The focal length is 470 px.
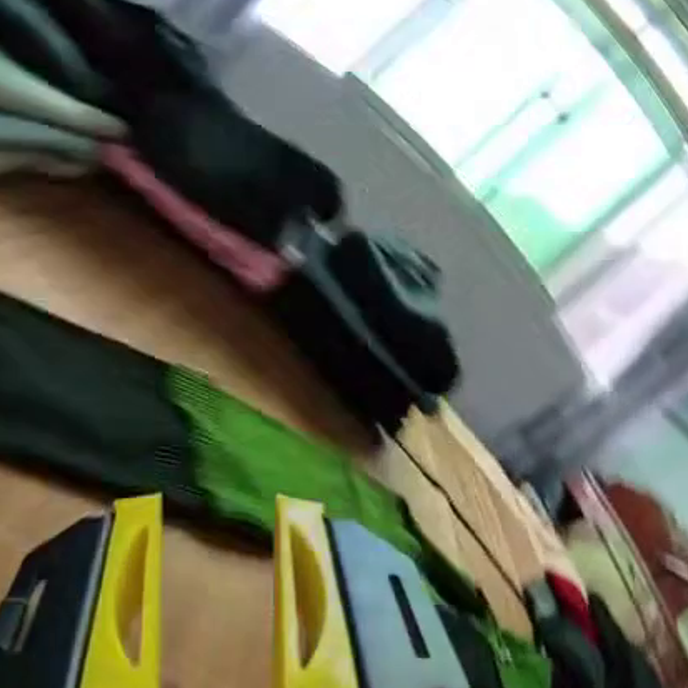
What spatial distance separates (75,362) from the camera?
308 millimetres

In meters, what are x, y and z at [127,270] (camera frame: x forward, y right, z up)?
(0.516, -0.241, 0.097)

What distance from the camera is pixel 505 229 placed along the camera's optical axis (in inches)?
105.94

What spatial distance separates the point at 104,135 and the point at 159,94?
0.317 feet

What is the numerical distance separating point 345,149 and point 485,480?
171.7cm

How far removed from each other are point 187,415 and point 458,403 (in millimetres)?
2500

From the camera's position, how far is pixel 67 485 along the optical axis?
0.758 ft

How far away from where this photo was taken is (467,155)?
101.63 inches

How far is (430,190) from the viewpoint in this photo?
2.45 m

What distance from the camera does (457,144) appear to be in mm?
2567

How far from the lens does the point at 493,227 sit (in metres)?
2.50

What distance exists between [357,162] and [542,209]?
1.07 metres

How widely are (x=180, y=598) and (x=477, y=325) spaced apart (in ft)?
8.40

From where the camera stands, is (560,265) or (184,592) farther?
(560,265)

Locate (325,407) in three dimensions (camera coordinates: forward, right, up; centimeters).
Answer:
(69.7, -2.6, -9.2)

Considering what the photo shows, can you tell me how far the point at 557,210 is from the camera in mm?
2668

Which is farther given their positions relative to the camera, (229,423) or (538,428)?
(538,428)

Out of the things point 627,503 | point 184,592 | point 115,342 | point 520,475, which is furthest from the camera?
point 520,475

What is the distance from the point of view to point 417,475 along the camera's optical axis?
85.0cm

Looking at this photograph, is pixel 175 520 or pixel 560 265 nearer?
pixel 175 520

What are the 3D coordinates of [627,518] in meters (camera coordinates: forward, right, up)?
(2.039, 1.431, -0.705)

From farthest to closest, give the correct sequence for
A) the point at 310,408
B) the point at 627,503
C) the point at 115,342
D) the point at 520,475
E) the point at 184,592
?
the point at 520,475 > the point at 627,503 > the point at 310,408 > the point at 115,342 > the point at 184,592

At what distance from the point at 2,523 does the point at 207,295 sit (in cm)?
49.2
